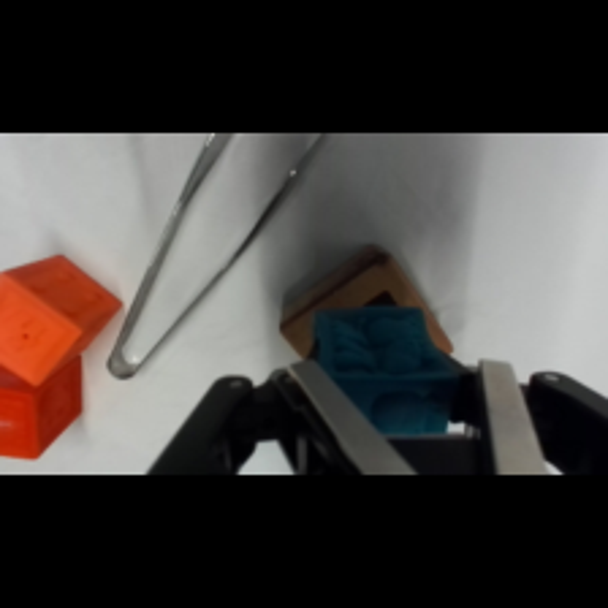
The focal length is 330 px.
the wooden block at column 367, row 278 camera depth (cm)	20.1
the spot at column 530, row 291 to the wooden block at column 367, row 278 straight line (cm)	13.9
sensor-to-orange cube at column 47, row 346 distance (cm)	20.5
distance to the spot at column 50, row 451 minus distance to the spot at column 85, row 308 (cm)	7.0
spatial distance the spot at column 85, row 308 to the orange cube at column 47, row 346 (cm)	3.1
true distance the spot at column 394, row 204 to the spot at column 4, row 397 (cm)	29.1
the spot at column 519, row 313 range from camera (cm)	25.2
